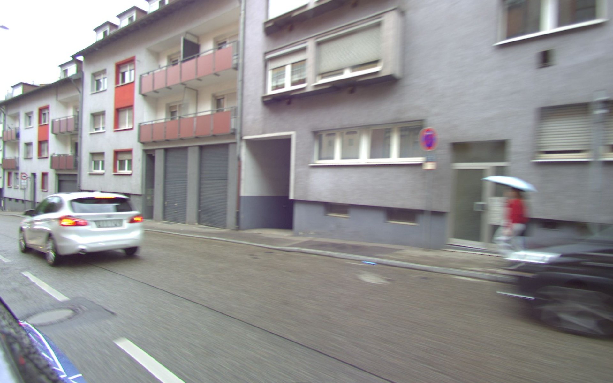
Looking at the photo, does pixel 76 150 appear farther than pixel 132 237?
Yes

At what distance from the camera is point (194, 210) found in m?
15.8

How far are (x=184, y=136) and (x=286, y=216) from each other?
6.37 m

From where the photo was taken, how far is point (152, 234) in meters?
7.01

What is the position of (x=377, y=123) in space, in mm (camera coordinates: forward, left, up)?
(9661, -2284, 1990)

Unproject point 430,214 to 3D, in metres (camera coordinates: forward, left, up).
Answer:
(8.69, -3.52, -0.63)

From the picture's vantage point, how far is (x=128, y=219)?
21.8ft

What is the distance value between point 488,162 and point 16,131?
130 feet

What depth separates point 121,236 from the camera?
6.51 meters

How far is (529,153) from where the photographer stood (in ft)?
23.7

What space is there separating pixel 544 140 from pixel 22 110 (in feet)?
132

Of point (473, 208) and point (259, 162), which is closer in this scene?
point (473, 208)

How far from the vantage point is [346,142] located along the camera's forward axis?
36.1ft

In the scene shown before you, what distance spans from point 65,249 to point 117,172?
16656 mm

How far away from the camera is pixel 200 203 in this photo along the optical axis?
15707 mm

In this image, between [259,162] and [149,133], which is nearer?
[259,162]

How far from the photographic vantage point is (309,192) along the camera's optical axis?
37.0ft

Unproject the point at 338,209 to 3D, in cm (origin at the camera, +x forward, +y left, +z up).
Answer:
(1085, -125, -64)

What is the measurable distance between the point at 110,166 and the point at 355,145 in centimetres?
1768

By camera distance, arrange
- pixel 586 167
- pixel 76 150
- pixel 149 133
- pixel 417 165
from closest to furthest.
1. pixel 586 167
2. pixel 417 165
3. pixel 149 133
4. pixel 76 150

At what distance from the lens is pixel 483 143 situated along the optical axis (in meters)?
7.95

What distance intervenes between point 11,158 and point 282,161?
3483 centimetres

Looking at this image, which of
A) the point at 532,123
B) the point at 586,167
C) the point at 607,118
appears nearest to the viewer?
the point at 607,118
